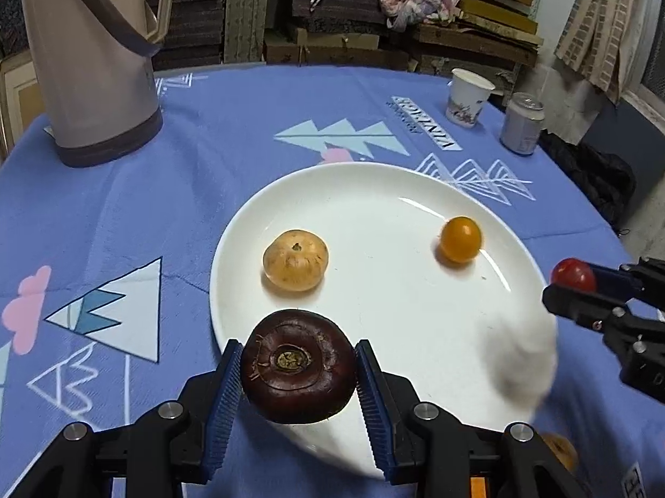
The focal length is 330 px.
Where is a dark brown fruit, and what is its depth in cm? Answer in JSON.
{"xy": [298, 365], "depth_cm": 10.7}
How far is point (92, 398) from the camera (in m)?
0.176
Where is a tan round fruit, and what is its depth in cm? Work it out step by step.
Position in the image: (296, 259)
Edge pixels: (264, 254), (326, 269)
Apparent size = sqrt((326 - 264)^2 + (269 - 254)^2) = 64 px
Physical size: about 4.2 cm
Distance = focal length * physical size / apparent size = 330 * 4.2 / 64 = 21.7 cm
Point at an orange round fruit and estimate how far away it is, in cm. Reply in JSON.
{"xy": [459, 239], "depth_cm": 23.7}
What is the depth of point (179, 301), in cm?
22.9
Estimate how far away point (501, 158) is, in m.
0.406
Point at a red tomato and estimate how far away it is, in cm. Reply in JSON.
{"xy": [573, 276], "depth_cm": 14.2}
